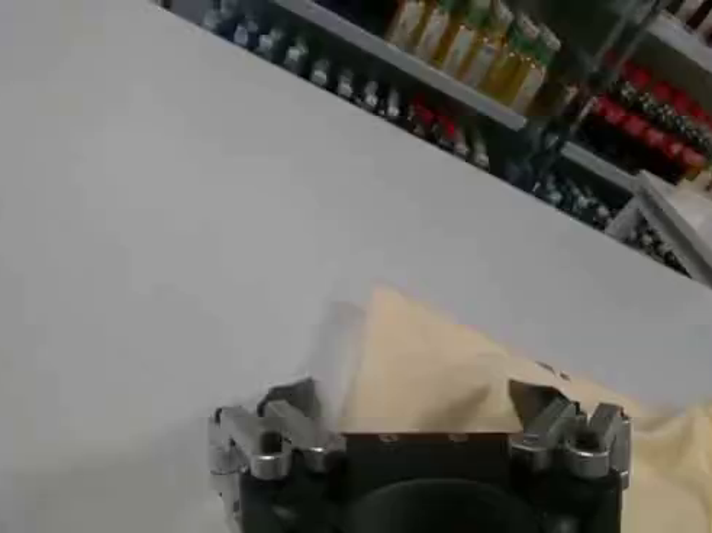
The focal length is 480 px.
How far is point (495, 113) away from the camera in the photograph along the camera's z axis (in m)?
1.276

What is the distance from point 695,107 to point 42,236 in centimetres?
164.2

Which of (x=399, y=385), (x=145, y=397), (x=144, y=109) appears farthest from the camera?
(x=144, y=109)

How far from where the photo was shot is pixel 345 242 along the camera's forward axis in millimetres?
344

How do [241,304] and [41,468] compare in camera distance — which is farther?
[241,304]

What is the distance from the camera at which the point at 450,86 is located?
4.045 ft

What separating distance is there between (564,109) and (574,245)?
0.775 meters

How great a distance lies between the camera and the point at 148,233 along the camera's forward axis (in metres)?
0.268

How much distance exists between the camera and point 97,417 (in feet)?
0.609

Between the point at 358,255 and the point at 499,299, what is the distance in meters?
0.126

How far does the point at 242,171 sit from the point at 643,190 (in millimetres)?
1151

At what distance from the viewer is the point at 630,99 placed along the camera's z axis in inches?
49.80

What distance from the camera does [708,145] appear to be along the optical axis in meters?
1.326

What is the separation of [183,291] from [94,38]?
0.932 ft

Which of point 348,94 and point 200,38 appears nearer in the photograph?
point 200,38

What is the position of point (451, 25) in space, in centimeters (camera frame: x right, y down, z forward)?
(24.2, -60.8, 119.5)

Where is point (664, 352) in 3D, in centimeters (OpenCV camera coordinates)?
(30.0, 8.4, 44.3)

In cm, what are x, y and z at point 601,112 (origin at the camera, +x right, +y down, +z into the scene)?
(67.6, -42.6, 127.9)

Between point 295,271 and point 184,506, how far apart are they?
15.0 centimetres

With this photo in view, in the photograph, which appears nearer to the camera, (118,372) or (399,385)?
(118,372)

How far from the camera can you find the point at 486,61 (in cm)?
122.1

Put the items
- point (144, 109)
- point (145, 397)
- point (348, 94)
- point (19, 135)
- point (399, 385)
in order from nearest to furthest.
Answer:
point (145, 397)
point (399, 385)
point (19, 135)
point (144, 109)
point (348, 94)

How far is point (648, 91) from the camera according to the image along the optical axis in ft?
4.145
